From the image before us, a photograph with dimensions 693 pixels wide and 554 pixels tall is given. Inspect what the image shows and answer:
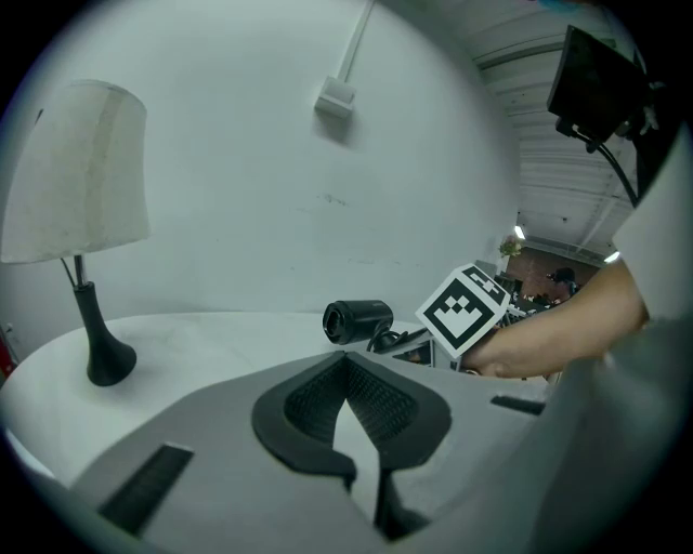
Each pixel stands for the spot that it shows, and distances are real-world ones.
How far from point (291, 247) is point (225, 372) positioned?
11.77 inches

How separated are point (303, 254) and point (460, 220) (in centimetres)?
73.8

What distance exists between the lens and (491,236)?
0.903 meters

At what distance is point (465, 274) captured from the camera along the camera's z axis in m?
0.141

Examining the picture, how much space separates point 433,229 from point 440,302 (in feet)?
1.817

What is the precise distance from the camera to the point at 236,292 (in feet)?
1.167

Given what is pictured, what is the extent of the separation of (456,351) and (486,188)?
3.681ft

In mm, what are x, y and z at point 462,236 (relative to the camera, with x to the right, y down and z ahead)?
(583, -201, 713)

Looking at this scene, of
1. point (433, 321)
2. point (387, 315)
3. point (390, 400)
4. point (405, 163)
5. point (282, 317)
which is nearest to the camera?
point (390, 400)

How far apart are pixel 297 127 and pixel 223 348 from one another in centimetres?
51.0

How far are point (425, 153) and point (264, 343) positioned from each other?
2.480 feet

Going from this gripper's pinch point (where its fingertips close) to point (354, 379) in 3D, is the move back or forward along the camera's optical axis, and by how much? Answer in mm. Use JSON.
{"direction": "back", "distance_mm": 19}

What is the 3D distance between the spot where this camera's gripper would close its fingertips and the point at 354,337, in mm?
144

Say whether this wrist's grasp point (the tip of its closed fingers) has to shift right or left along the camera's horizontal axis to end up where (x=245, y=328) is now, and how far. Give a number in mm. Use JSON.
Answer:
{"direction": "left", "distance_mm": 237}

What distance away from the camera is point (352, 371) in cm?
9.4

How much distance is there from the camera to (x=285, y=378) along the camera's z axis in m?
0.072

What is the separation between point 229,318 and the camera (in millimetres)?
334

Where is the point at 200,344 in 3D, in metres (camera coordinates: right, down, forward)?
(-0.281, 0.132, 0.237)

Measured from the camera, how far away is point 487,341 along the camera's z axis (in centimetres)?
13.2

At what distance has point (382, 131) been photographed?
1.274ft

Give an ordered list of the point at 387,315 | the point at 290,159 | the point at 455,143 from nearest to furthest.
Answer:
the point at 387,315 → the point at 290,159 → the point at 455,143

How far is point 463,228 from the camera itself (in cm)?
70.3

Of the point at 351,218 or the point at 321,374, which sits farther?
the point at 351,218

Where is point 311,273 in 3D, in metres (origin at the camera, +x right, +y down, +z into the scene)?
(-0.097, -0.008, 0.430)

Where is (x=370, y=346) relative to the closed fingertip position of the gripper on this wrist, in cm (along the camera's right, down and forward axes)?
(2.9, 5.9, 13.4)

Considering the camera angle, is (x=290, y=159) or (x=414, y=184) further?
(x=414, y=184)

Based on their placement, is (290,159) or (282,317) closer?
(290,159)
